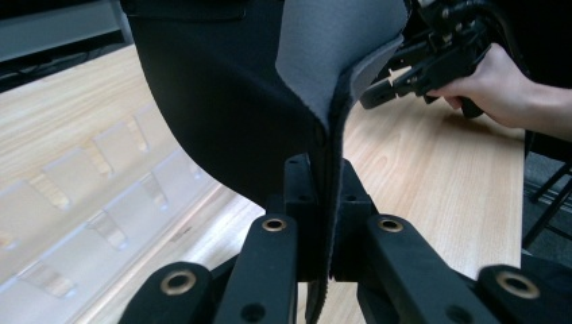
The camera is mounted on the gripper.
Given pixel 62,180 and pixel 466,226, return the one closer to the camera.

pixel 62,180

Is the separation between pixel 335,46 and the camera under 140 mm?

yes

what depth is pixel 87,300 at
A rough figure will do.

196 mm

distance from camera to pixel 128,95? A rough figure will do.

392 mm

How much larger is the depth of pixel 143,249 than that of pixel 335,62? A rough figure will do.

159 mm

